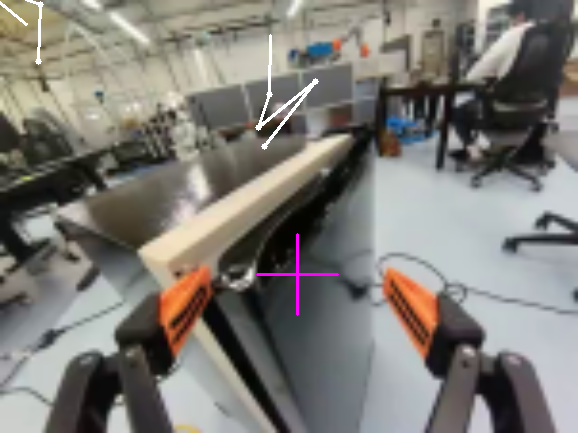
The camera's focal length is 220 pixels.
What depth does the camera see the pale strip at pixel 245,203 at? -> 0.2 metres
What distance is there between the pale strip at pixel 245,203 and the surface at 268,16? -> 7.9 metres
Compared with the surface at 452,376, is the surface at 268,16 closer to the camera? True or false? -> false
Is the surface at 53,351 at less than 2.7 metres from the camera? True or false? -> true
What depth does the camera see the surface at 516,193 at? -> 1.5 metres
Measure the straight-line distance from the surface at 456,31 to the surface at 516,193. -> 7.5 metres
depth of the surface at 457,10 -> 5.8 metres
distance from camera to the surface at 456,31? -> 6.0 metres
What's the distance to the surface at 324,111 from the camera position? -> 3.6 metres
